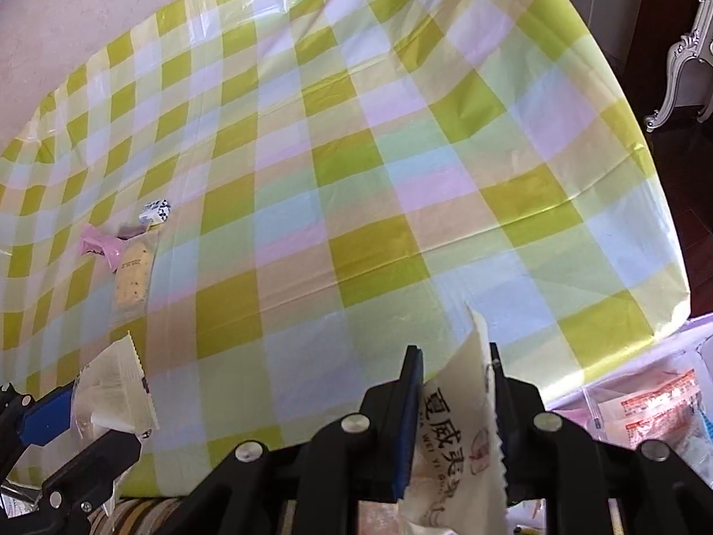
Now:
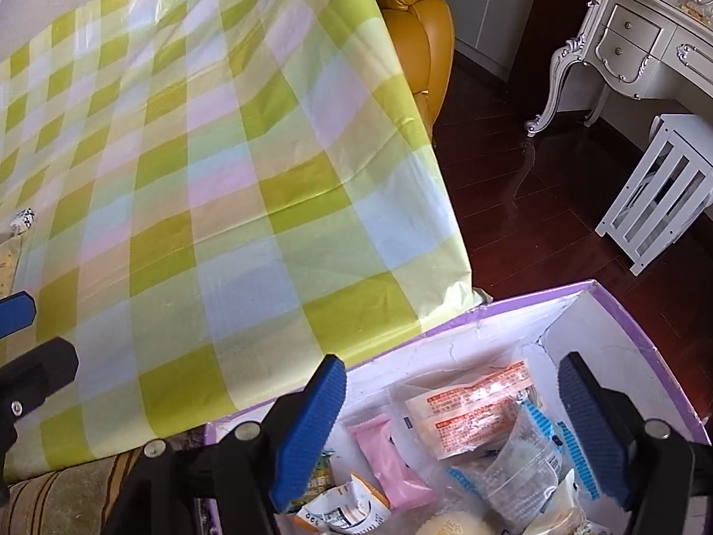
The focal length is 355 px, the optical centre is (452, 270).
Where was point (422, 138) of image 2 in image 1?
[651, 166]
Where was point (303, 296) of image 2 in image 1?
[558, 312]
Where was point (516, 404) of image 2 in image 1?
[689, 408]
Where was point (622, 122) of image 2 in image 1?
out of view
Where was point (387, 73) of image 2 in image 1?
[613, 96]
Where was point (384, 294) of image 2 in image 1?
[626, 312]
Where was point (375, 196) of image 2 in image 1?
[604, 215]
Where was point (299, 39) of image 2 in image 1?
[495, 43]
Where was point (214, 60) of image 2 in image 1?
[377, 53]
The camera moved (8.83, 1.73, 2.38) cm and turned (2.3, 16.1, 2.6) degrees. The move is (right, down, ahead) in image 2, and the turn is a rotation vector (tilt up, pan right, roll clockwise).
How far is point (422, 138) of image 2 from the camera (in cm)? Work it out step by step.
Match in image 1: (651, 166)
Lens distortion: too large to triangulate
Depth ≈ 21.3 cm
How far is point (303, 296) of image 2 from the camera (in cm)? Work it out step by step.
Match in image 1: (558, 312)
Lens distortion: too large to triangulate
Depth ≈ 18.6 cm
